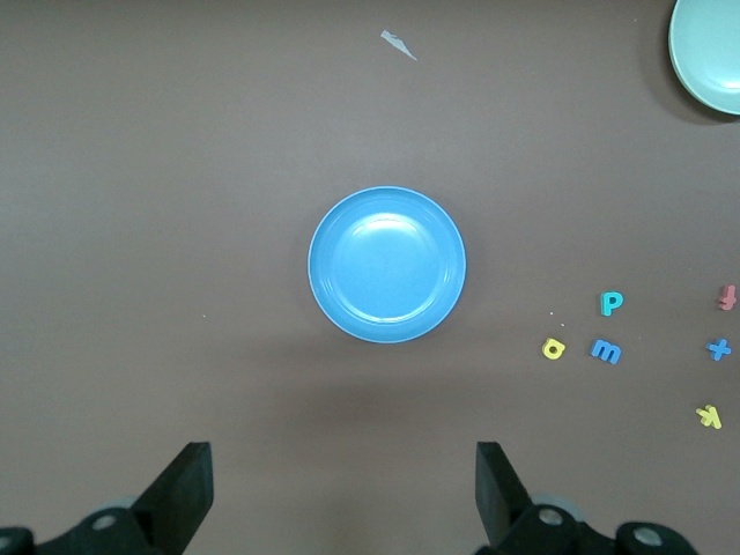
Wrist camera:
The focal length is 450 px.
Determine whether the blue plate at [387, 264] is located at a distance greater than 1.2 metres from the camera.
No
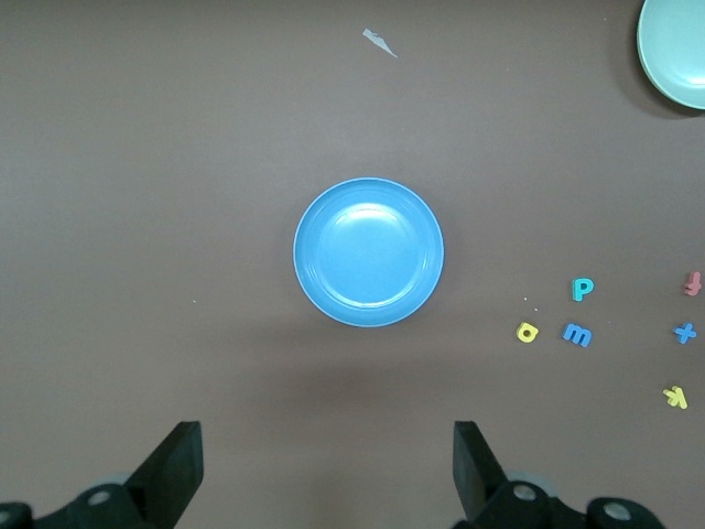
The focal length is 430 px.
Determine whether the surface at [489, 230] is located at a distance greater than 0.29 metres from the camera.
Yes
